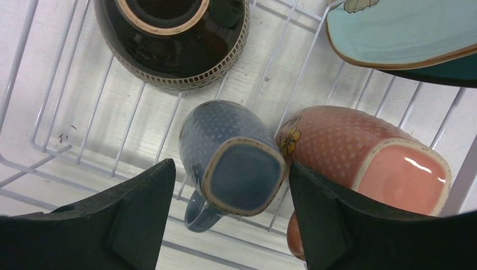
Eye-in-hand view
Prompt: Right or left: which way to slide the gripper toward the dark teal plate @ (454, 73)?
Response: right

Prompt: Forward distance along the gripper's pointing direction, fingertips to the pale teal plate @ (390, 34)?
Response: approximately 6.3 centimetres

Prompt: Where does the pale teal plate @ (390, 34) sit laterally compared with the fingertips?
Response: 9.9 centimetres right

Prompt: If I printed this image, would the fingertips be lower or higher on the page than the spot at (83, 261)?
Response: higher

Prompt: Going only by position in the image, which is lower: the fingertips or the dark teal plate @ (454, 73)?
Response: the fingertips

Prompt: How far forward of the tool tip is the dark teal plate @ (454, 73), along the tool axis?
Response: approximately 3.5 centimetres

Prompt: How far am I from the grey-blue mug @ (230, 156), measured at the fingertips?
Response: approximately 2.5 centimetres

